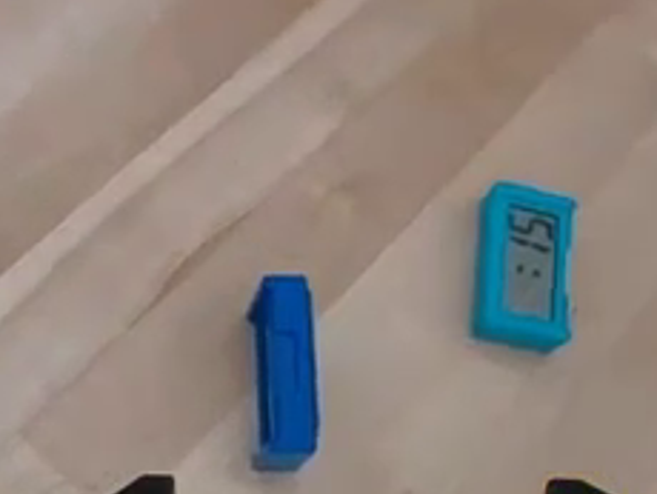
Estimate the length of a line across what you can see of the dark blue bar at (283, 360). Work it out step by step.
True size: about 6.6 cm
Opposite edges: (282, 275), (286, 469)
Apparent size = sqrt((286 - 282)^2 + (469 - 275)^2) = 194 px
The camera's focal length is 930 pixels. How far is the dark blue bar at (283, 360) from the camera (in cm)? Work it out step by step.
Depth = focal length * true size / apparent size = 930 * 6.6 / 194 = 31.6 cm
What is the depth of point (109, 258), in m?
0.345
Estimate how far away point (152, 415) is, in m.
0.331
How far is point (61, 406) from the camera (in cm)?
32.5
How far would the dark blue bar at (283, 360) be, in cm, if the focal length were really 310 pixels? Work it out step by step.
Depth = focal length * true size / apparent size = 310 * 6.6 / 194 = 10.5 cm
